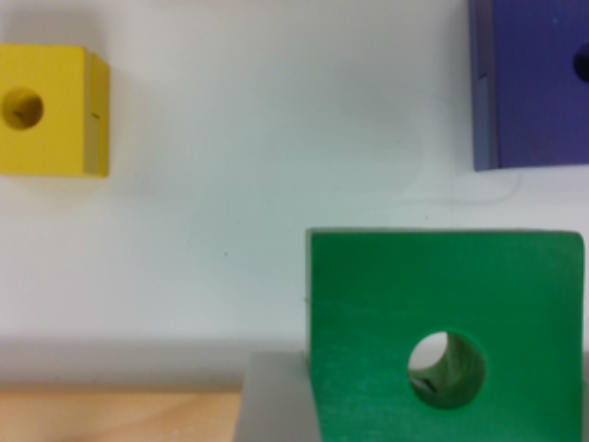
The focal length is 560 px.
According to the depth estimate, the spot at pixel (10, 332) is 25 cm from the camera.
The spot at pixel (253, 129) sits 24 cm from the camera.
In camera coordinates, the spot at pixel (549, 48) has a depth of 22 cm.
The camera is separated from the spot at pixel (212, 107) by 24 cm.
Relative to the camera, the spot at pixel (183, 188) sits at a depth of 25 cm.
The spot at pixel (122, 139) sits 24 cm from the camera.
